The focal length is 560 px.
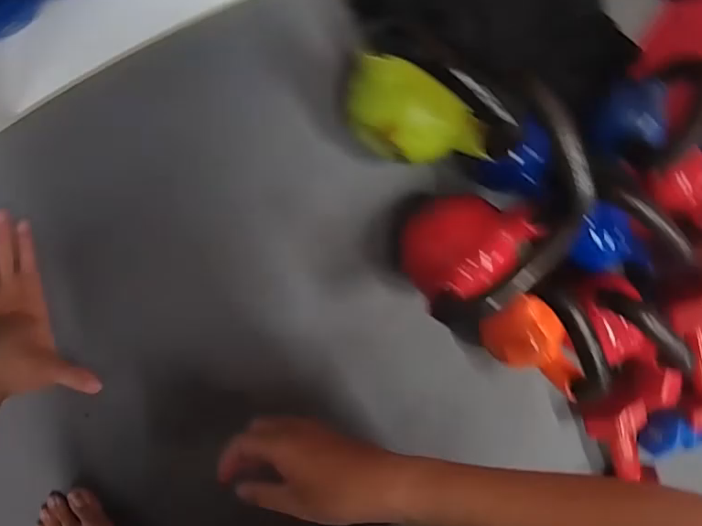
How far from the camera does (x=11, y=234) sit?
471mm

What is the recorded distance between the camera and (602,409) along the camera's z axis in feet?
2.374

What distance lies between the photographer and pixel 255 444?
0.404 m

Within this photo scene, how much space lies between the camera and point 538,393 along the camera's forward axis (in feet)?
2.234

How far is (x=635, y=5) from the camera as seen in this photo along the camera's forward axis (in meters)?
0.648

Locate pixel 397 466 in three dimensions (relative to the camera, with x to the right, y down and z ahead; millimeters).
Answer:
(28, 134, 353)

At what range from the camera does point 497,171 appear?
56.9cm

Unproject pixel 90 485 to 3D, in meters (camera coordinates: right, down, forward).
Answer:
(-0.286, 0.237, 0.525)

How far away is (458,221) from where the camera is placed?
1.760ft

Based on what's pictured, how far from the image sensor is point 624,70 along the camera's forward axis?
2.069 feet

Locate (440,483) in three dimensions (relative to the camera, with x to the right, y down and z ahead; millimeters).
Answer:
(54, 142, 340)

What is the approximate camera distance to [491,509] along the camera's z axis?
324 mm

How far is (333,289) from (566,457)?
420 mm
